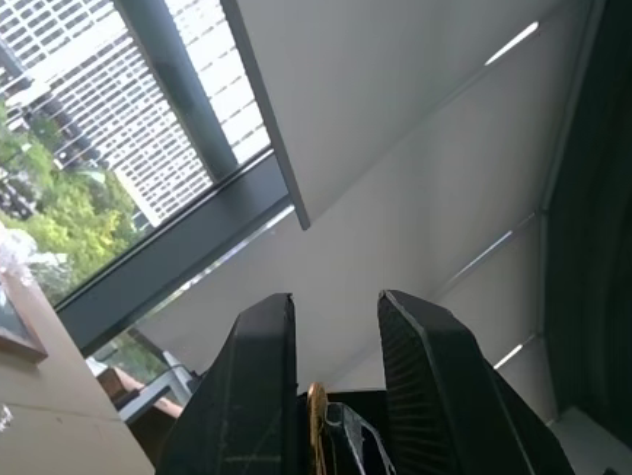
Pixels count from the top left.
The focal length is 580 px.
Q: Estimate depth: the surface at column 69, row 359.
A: Roughly 69.3 cm.
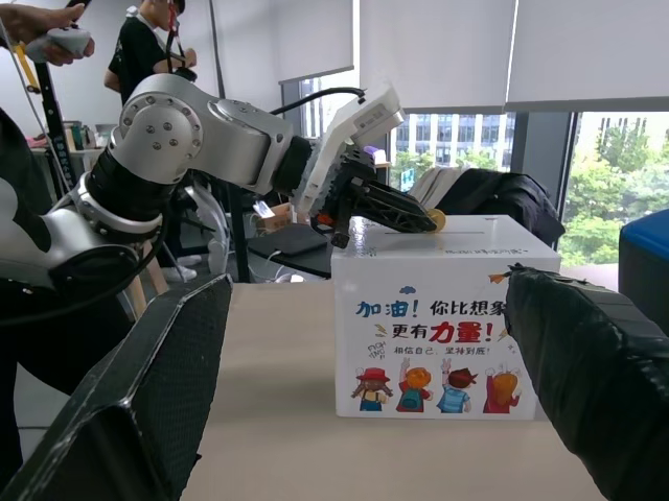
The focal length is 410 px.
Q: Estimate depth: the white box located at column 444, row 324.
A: Roughly 29.5 cm.
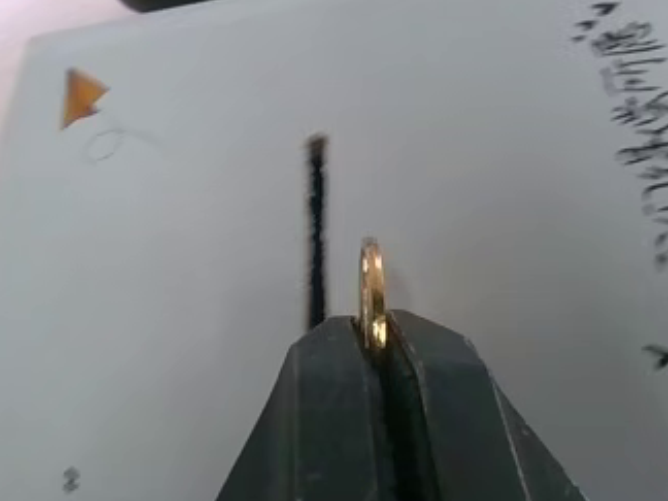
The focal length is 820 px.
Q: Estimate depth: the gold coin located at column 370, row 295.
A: Roughly 9.7 cm.
